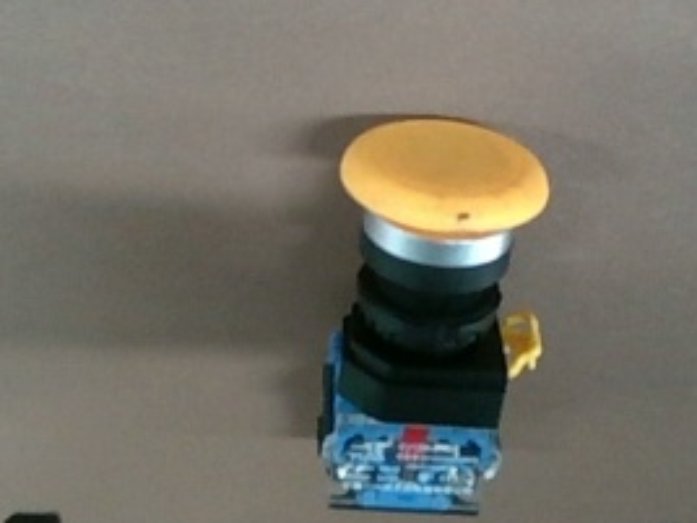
Based on this photo, what's the distance between the point at <284, 232> and the button @ <430, 321>? Round it. Don't use digits.
Four centimetres
Based on this photo, what's the distance between the point at <123, 6> and the point at <126, 235>? Round it. Don't use digits.
Five centimetres
Based on this photo, what's the distance between the point at <633, 383> and the point at <628, 277>? Round it. Don't use digits.
Three centimetres
